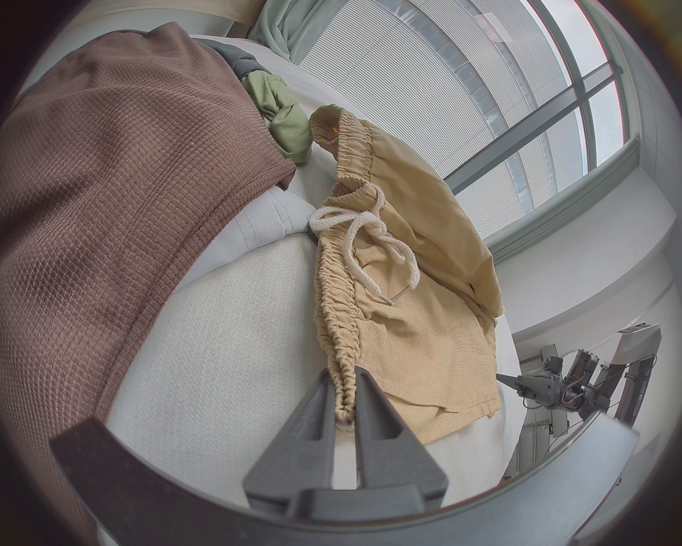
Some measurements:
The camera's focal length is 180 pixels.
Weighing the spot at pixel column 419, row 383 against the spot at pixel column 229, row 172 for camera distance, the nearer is the spot at pixel column 229, row 172.
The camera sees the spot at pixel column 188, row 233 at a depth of 2.3 in.
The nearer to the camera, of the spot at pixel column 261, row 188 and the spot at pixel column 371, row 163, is the spot at pixel column 261, row 188.
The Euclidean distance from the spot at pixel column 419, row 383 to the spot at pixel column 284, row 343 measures 4.0 in.
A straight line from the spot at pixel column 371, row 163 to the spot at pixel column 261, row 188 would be 3.8 in long.
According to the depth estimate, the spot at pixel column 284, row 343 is 3.5 in from the camera.
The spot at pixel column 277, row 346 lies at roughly 3.4 in from the camera.
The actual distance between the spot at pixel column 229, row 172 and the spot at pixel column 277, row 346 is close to 3.4 in.
